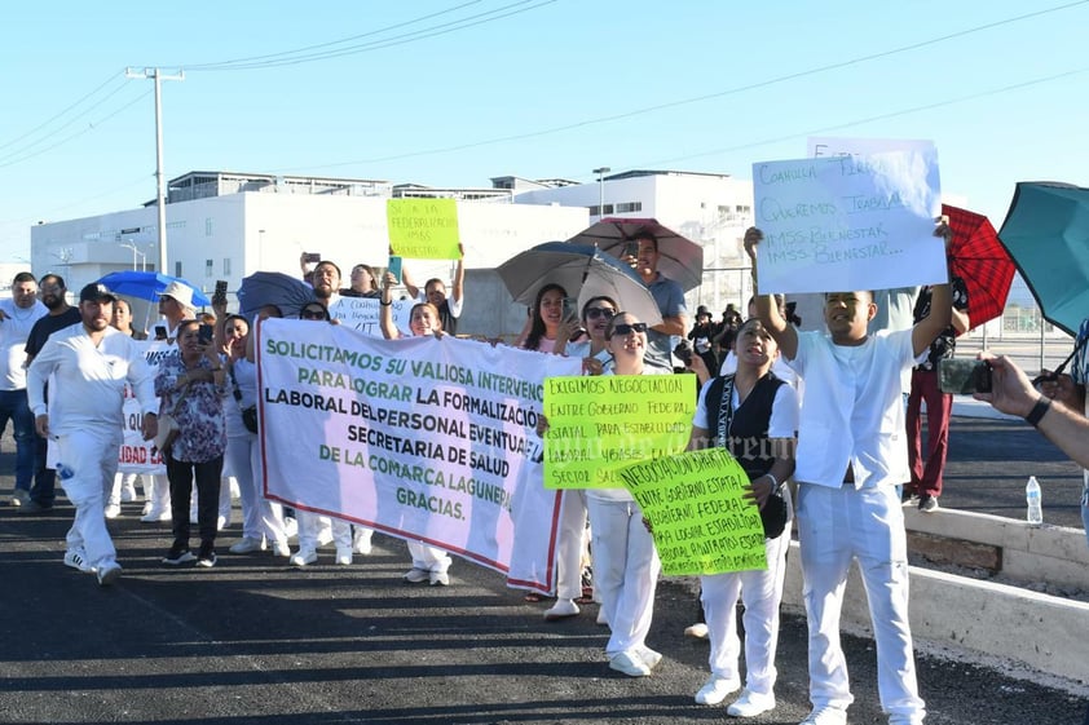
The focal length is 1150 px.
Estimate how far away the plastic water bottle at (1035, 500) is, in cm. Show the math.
Opposite edges: (1032, 476), (1035, 525)
Real span ≈ 35.9 cm
Span in pixels = √((1035 − 1032)² + (525 − 476)²) = 49 px
Depth = focal length × real span ÷ span in pixels = 1150 × 35.9 ÷ 49 = 842.6 cm
